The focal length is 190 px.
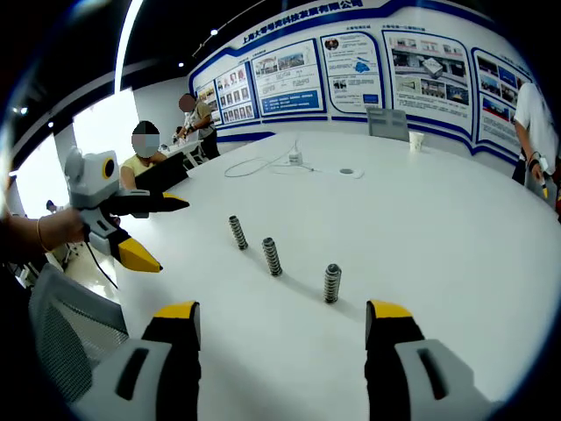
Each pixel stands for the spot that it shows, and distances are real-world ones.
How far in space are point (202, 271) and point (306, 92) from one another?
2517 millimetres

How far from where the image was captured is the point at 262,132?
295.3 centimetres

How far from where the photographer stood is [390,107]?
1.498 m

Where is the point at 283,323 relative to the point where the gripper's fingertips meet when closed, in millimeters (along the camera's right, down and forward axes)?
(-4, 53, 51)

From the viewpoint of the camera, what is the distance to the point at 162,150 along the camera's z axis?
2.658 meters

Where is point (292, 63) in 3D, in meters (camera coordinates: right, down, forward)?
(0.115, -2.066, 1.848)

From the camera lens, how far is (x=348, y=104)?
1.805 m

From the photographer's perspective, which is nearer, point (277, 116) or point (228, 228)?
point (228, 228)

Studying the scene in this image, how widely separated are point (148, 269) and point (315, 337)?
0.176 meters

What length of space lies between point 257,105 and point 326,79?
4.397 feet

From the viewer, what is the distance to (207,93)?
322.4 centimetres

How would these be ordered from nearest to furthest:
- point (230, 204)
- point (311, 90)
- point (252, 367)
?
point (252, 367), point (230, 204), point (311, 90)

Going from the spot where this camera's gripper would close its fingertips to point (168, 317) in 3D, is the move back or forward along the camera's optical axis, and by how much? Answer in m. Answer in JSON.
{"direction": "back", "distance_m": 0.045}

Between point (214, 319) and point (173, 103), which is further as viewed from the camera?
point (173, 103)

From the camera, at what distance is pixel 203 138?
7.065ft

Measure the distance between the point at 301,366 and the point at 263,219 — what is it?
10.32 inches

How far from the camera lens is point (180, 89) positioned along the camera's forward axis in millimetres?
3328

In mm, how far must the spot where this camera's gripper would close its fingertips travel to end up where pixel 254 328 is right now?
86

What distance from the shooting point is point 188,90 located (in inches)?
137.33

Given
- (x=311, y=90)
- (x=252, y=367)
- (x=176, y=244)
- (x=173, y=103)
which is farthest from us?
(x=173, y=103)

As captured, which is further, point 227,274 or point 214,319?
point 227,274

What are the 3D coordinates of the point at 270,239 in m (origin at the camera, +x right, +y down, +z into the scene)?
(-0.015, 0.026, 0.209)

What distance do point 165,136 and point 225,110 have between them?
179.4 centimetres

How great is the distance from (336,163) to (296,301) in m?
0.464

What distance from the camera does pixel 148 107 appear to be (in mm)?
2921

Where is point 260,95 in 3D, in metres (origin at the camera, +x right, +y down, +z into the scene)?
(-0.372, -1.965, 2.495)

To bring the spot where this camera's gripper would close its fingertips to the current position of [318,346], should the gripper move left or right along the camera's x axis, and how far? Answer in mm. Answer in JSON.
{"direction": "right", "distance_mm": 31}
